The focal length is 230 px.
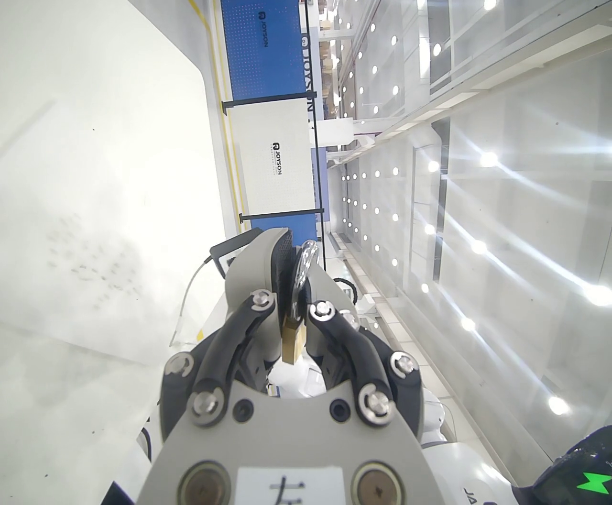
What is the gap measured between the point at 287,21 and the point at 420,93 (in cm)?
453.3

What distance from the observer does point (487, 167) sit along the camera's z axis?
4.522 meters

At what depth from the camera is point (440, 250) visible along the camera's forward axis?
604.6cm

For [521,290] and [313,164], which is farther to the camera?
[521,290]

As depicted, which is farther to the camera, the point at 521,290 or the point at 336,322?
the point at 521,290

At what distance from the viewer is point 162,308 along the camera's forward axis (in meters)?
0.375

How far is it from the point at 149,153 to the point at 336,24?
1010.9cm

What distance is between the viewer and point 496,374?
4.891 metres

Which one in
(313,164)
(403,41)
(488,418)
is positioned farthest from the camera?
(403,41)

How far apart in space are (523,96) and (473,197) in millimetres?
2008

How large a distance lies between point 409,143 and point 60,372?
7.784 meters

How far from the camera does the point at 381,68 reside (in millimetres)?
6533

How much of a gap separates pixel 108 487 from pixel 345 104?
9.896 metres

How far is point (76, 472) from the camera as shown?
20.1 cm

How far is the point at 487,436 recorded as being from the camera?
201.42 inches

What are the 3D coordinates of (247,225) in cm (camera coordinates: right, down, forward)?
(-69.5, -38.7, 316.7)

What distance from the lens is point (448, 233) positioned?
5.681 metres

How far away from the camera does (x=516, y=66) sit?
10.920ft

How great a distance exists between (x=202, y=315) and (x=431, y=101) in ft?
21.704

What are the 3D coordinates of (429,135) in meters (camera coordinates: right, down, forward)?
(3.396, -3.036, 5.745)

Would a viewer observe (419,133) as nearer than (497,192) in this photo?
No

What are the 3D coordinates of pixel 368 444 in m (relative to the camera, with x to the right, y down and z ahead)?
(0.018, 0.049, 0.057)

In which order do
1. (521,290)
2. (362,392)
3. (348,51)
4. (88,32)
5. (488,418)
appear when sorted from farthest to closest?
(348,51) > (488,418) > (521,290) > (88,32) > (362,392)
